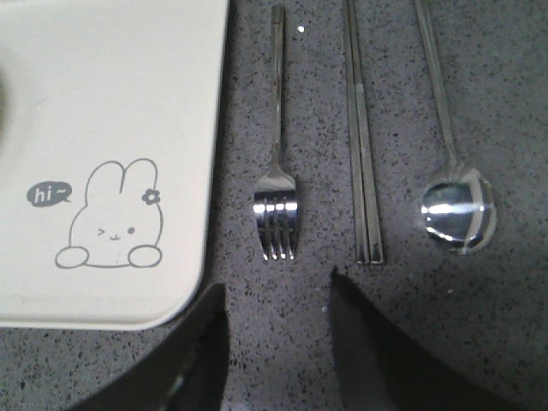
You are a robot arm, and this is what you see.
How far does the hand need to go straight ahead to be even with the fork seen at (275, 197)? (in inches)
Approx. 4.8in

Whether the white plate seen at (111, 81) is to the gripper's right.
No

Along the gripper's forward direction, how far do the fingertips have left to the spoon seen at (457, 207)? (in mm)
Approx. 110mm

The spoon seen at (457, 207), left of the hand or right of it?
Right

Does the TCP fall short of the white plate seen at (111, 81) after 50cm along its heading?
No

